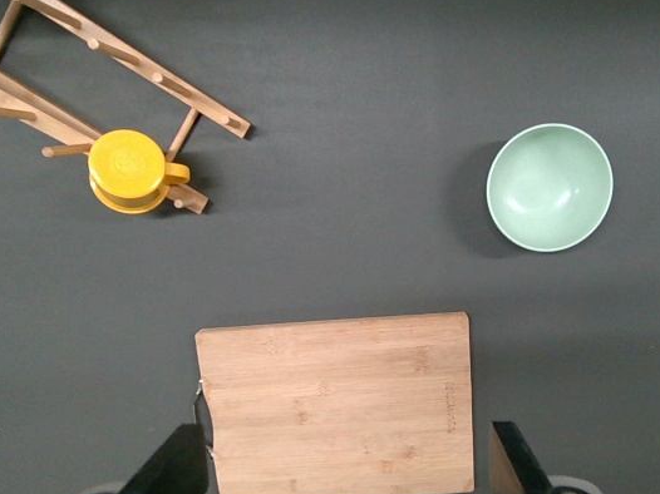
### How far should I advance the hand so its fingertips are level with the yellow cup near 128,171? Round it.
About 31 cm.

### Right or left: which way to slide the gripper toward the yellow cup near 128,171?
Left.

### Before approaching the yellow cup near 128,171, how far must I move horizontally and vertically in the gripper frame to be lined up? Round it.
23 cm to the left / 13 cm up.

